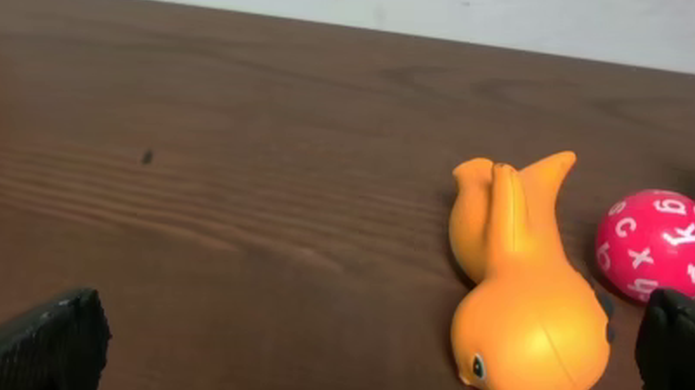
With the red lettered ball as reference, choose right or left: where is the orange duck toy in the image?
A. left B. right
A.
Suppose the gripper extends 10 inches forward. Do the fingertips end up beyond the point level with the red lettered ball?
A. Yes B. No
A.
